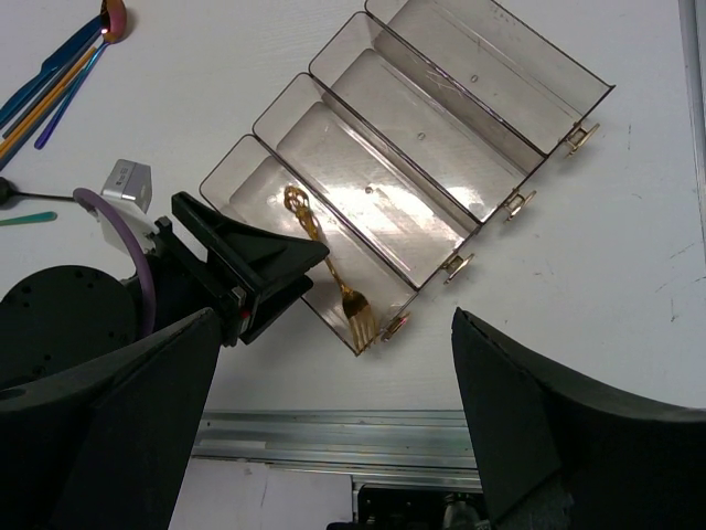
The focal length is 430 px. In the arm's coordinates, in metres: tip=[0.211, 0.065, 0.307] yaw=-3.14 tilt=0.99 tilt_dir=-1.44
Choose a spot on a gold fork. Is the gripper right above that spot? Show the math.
Gold fork: pixel (356, 306)
Going straight down, the gripper lands at: (402, 313)
Offset right in the image ≈ -0.040 m
Offset up in the image ≈ 0.007 m
Image right, in the arm's axes = (cos(yaw), sin(yaw)) = (cos(-3.14), sin(-3.14)) = (-1.000, -0.002)
Image up, in the arm's axes = (-sin(yaw), cos(yaw)) = (0.002, -1.000)
Move = offset right · image right + offset up · image up = -0.040 · (-1.000, -0.002) + 0.007 · (0.002, -1.000) = (0.040, -0.007) m
Target = tip + move = (0.211, 0.065) + (0.040, -0.007) = (0.251, 0.058) m
Distance to move = √(0.040² + (-0.007)²) = 0.041 m
Lined up (within 0.02 m)? 0.041 ≥ 0.02, so no
